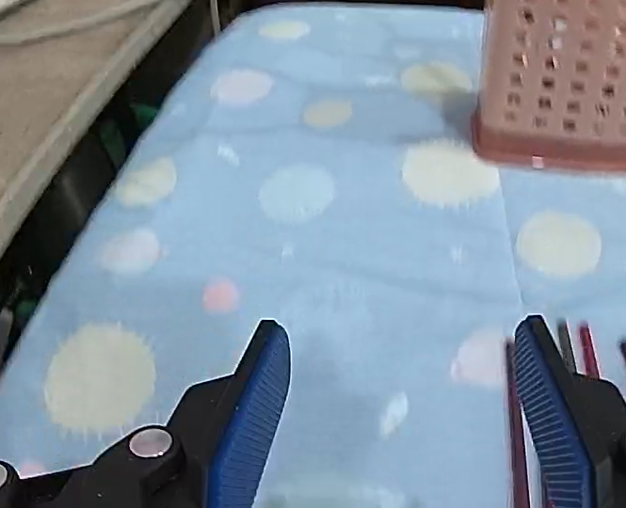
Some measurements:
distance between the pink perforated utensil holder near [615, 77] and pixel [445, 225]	135 millimetres
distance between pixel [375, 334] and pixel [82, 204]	228 millimetres
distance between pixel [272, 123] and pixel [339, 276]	146 millimetres
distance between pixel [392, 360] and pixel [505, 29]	191 millimetres
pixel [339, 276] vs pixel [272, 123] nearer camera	pixel [339, 276]
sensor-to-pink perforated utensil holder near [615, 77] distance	295 millimetres
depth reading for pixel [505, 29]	294 millimetres
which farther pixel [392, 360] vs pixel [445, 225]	pixel [445, 225]
